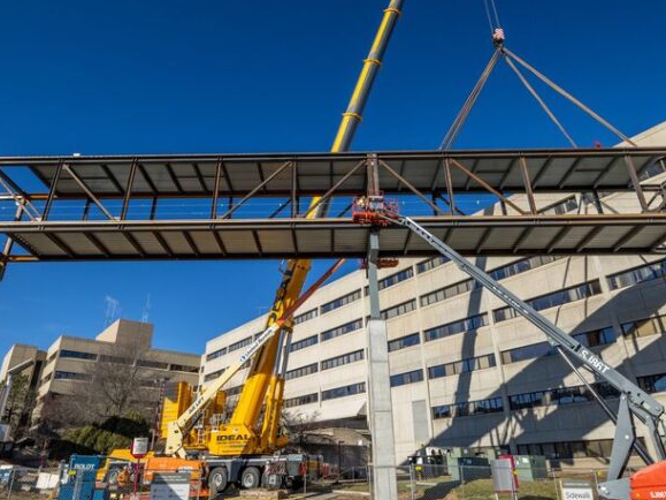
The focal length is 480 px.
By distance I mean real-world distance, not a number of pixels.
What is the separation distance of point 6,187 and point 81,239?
459 cm

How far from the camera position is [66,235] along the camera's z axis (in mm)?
20516

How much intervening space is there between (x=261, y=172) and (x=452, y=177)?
352 inches

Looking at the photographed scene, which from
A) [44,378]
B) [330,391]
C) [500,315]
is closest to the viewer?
[500,315]

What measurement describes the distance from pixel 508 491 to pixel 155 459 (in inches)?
584

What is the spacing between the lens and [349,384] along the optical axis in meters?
48.8

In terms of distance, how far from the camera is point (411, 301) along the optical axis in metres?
42.6

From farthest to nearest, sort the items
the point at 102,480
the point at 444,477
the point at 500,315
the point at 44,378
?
the point at 44,378, the point at 500,315, the point at 444,477, the point at 102,480

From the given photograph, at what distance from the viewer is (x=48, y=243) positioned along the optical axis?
21350 mm

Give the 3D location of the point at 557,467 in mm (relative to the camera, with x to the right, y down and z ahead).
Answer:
(13570, 13084, 30157)

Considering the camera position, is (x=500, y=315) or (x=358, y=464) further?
(x=358, y=464)

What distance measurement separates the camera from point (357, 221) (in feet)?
66.3

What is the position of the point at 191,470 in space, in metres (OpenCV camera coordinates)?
(-4.65, 7.19, 16.08)

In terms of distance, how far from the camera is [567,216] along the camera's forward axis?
64.5ft

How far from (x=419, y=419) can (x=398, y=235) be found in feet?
76.0

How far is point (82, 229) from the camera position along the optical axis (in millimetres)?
20025

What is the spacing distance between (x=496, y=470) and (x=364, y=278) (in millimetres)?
30625

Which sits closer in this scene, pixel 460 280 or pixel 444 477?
pixel 444 477

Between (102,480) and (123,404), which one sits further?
(123,404)

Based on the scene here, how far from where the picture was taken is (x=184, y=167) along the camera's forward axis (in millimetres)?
21873

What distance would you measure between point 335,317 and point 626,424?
39610mm

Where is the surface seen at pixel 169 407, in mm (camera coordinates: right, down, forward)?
(-9056, 8638, 26985)

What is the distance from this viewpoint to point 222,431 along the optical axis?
2535 cm
